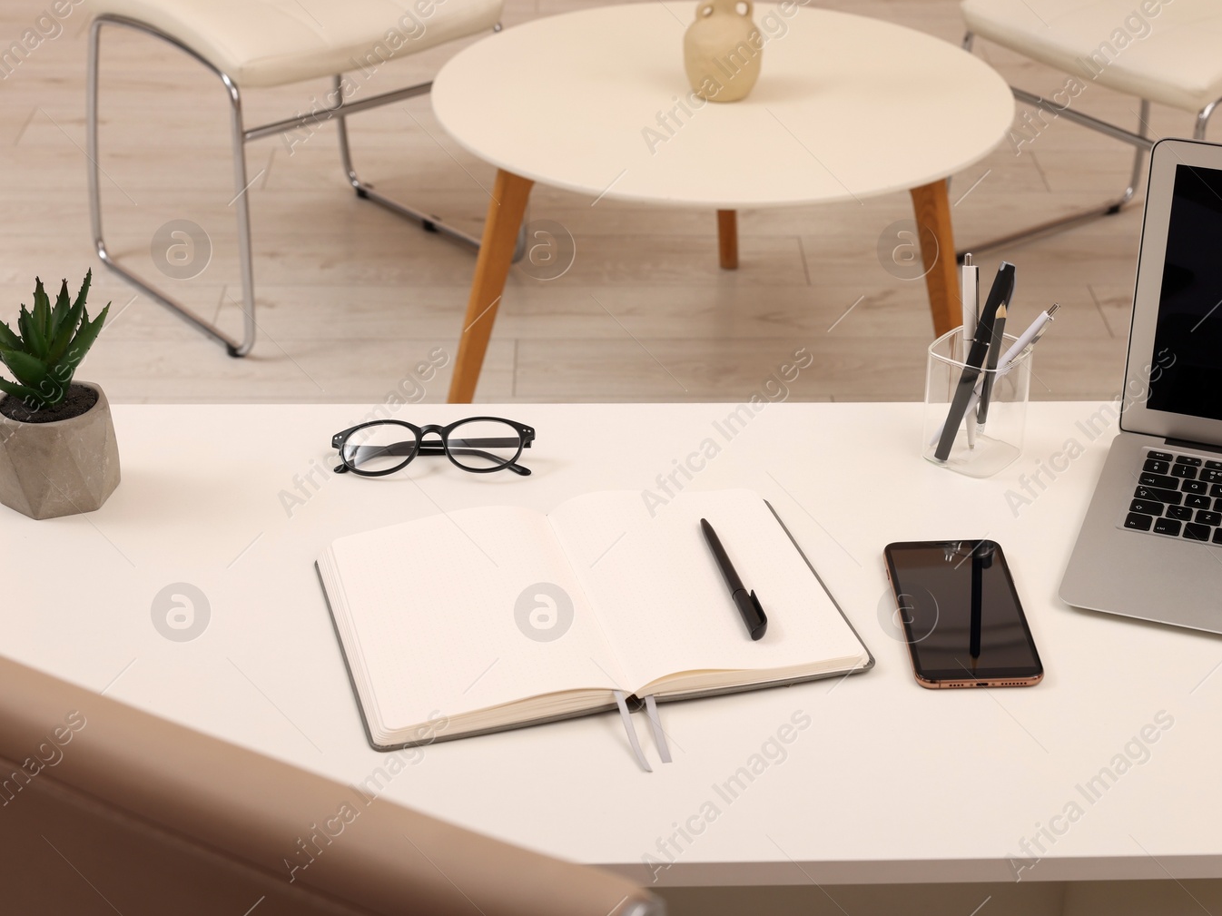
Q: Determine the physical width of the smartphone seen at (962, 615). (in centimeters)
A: Looks like 7.6 cm.
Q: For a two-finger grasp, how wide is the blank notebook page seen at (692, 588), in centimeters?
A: 13.1 cm wide.
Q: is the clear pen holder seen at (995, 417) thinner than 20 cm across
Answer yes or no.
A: yes
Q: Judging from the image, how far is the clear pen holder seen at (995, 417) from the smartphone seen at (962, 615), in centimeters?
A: ~21.4 cm
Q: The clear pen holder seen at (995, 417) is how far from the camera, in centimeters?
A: Close to 140.8 cm.
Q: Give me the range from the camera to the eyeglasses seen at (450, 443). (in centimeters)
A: Estimated at 138.0 cm.
